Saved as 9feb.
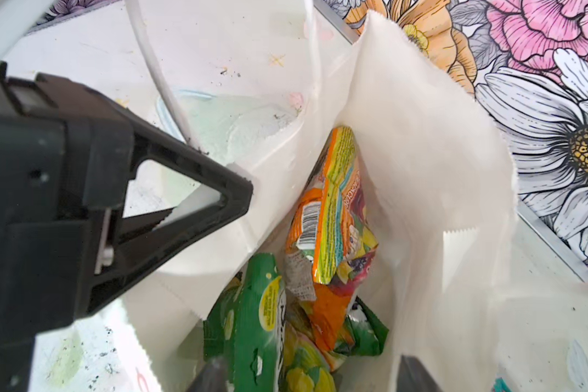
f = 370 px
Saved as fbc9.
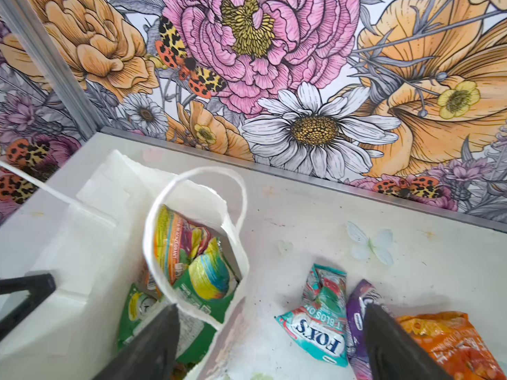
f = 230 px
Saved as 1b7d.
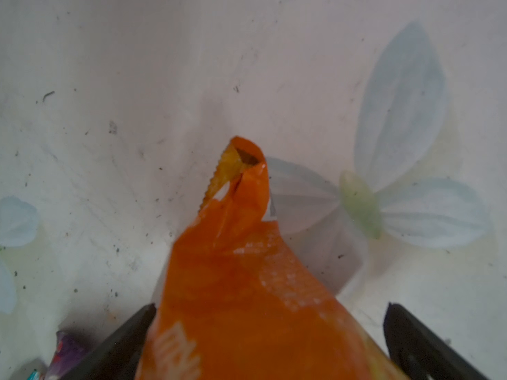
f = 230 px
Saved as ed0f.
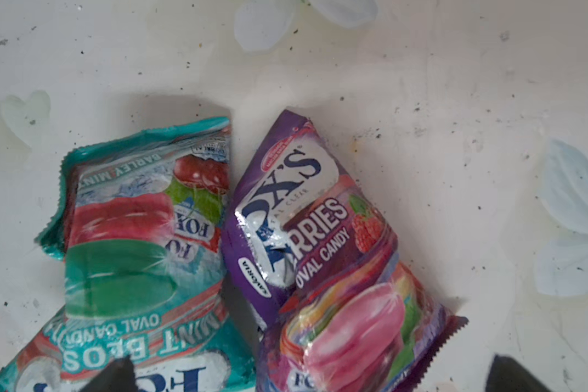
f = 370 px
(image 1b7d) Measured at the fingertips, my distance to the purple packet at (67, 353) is 132 mm.
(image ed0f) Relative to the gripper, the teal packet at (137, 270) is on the left.
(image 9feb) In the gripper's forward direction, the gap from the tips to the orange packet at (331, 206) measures 160 mm.
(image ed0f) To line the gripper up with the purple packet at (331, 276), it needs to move 9 mm right.
